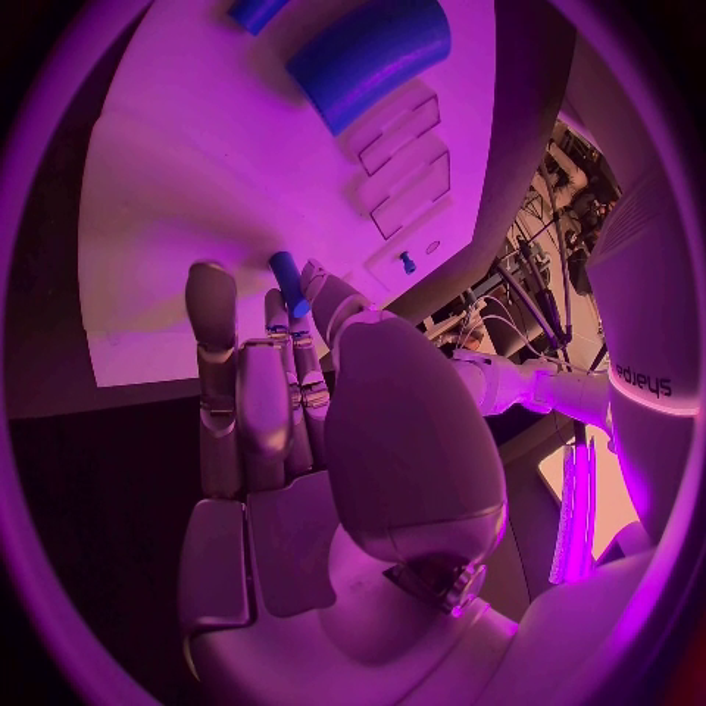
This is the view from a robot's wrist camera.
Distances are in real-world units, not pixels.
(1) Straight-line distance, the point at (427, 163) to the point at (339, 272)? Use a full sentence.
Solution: A straight line from the point at (427, 163) to the point at (339, 272) would be 11.9 cm long.
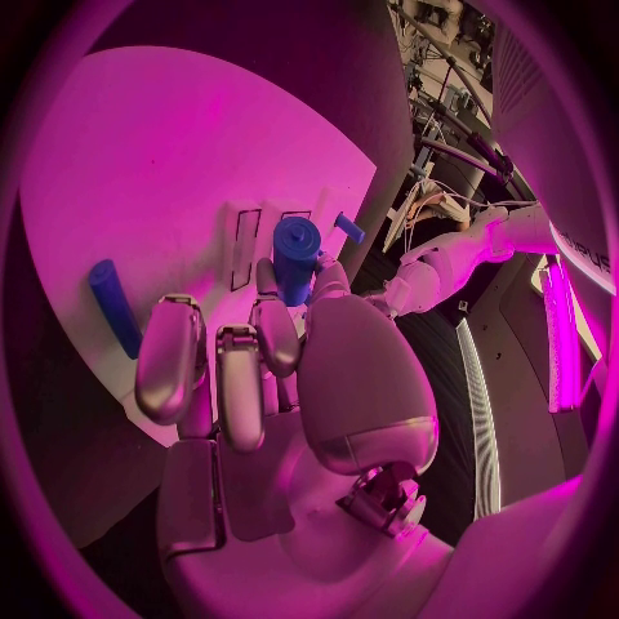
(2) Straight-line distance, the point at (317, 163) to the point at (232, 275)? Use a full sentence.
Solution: A straight line from the point at (317, 163) to the point at (232, 275) would be 11.2 cm long.
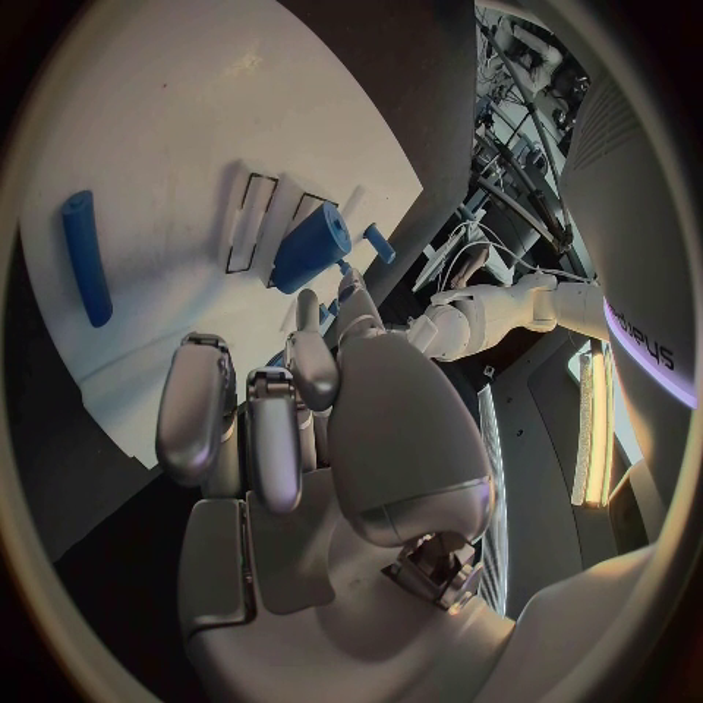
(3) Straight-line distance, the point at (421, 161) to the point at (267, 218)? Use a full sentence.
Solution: A straight line from the point at (421, 161) to the point at (267, 218) would be 21.3 cm long.
